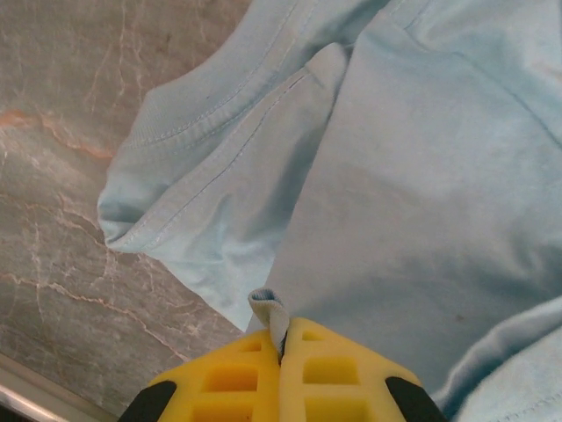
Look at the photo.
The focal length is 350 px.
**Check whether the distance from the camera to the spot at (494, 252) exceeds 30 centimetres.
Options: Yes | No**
No

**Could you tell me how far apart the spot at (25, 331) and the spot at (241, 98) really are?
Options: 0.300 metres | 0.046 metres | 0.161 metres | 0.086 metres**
0.161 metres

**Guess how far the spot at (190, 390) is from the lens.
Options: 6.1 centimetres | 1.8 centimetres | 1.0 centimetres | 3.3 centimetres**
6.1 centimetres

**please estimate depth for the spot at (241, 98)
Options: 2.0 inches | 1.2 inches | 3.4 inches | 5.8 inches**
5.8 inches

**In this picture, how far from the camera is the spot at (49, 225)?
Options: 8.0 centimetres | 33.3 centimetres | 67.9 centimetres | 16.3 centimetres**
16.3 centimetres

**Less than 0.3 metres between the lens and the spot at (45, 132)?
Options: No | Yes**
Yes

